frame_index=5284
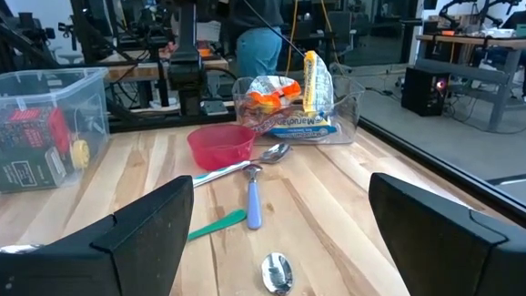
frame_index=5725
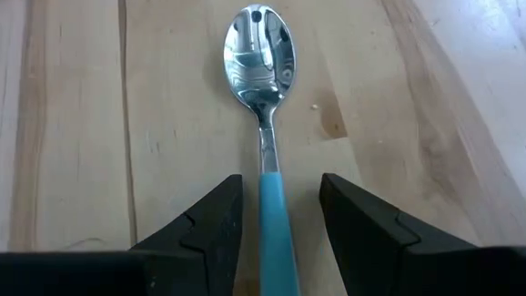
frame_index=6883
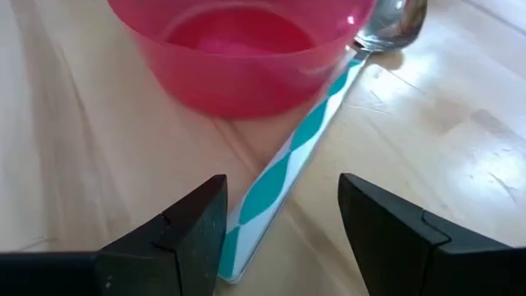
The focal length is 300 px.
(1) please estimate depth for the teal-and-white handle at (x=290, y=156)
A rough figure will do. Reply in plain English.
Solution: I'd estimate 13 centimeters.
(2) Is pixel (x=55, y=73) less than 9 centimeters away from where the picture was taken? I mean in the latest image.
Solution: no
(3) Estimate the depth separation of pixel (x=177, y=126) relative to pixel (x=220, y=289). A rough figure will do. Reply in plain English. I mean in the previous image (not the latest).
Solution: 4 centimeters more distance.
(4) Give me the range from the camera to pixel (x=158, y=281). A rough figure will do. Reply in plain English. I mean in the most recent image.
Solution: 5 centimeters from the camera.
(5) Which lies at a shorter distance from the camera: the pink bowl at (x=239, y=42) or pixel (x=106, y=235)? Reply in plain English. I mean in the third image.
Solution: Looks like pixel (x=106, y=235).
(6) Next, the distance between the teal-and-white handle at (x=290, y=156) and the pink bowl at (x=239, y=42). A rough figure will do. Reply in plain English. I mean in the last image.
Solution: Somewhere around 8 centimeters.
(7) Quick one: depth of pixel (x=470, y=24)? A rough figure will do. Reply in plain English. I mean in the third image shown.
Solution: I'd say 20 centimeters.
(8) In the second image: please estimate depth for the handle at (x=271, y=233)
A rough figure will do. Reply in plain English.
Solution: Estimated at 10 centimeters.
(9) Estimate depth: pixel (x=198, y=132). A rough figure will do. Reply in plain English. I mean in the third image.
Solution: Roughly 13 centimeters from the viewpoint.
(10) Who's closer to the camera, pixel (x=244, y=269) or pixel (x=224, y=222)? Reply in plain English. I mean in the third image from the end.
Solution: Pixel (x=244, y=269) is the nearer one.
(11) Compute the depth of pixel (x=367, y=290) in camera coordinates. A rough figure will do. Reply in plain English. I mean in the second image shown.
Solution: I'd say 7 centimeters.
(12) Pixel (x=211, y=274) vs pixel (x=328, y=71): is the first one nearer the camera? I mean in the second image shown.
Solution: yes
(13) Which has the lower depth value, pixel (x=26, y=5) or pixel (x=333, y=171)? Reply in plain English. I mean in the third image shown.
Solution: Pixel (x=333, y=171), by the look of it.
